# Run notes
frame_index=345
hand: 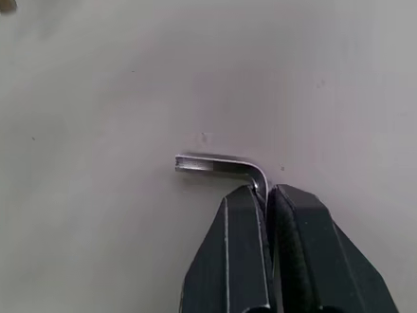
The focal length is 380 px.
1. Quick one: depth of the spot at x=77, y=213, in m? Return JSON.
{"answer_m": 0.104}
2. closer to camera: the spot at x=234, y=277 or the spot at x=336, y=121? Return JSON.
{"answer": "spot at x=234, y=277"}
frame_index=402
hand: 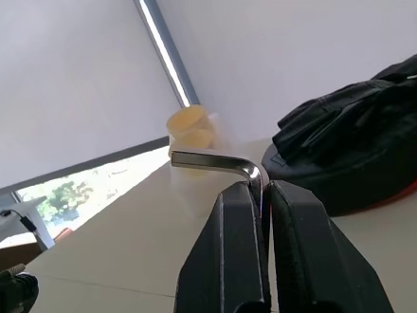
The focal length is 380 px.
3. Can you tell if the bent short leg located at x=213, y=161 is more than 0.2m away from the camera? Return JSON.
{"answer": false}
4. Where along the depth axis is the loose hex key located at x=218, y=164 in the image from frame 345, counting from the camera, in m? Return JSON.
{"answer_m": 0.104}
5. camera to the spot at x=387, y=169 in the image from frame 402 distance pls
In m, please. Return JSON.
{"answer_m": 0.337}
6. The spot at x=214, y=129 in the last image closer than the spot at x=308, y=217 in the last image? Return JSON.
{"answer": false}
